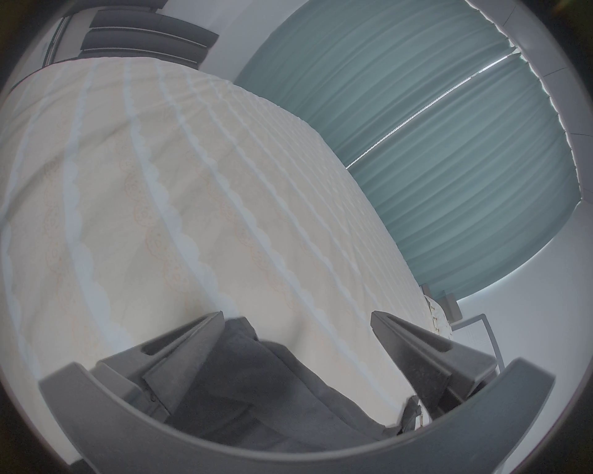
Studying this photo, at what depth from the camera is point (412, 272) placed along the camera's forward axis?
4.276ft

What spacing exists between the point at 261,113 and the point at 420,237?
1444 millimetres

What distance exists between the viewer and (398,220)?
3.935 ft

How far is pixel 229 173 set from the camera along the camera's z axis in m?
0.194

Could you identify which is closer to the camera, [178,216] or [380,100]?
[178,216]

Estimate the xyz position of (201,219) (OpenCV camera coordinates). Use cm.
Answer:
(-8.9, -1.7, 13.8)

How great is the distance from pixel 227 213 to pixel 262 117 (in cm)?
41.8

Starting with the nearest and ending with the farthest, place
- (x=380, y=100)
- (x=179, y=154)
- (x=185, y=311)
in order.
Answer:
1. (x=185, y=311)
2. (x=179, y=154)
3. (x=380, y=100)

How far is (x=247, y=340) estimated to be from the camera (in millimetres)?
102

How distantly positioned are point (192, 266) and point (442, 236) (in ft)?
5.379

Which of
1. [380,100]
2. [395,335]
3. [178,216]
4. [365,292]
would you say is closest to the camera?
[395,335]

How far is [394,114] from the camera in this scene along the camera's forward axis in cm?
91.4

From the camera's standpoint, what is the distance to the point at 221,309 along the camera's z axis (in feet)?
0.373

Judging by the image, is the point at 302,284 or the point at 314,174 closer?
the point at 302,284

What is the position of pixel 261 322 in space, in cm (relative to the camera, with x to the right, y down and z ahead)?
(-3.0, 7.5, 13.1)

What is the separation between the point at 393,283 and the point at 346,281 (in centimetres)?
33.3

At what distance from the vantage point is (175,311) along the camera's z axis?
89 mm

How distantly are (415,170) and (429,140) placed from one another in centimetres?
26.5

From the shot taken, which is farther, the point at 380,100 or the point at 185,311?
the point at 380,100

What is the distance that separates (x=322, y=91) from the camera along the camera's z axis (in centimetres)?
107.2

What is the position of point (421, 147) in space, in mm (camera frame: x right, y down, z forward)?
(947, -679, 921)

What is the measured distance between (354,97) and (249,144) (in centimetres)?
131.9

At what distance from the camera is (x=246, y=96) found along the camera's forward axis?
1.347 feet
